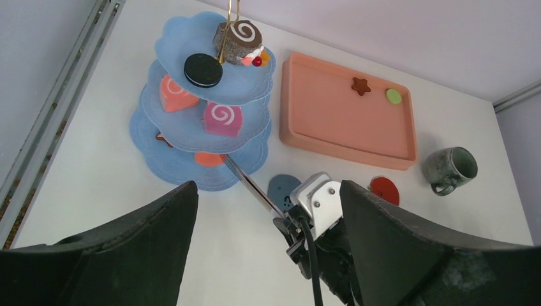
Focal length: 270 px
(1) From the wrist camera's view, on which side of the gripper, left or right, could another object sit while sharing the black cookie's side?
(A) right
(B) left
Solution: (B)
(2) From the camera's perspective, should a hand pushing the black cookie sideways toward the gripper start on its left or right side?
(A) right
(B) left
Solution: (B)
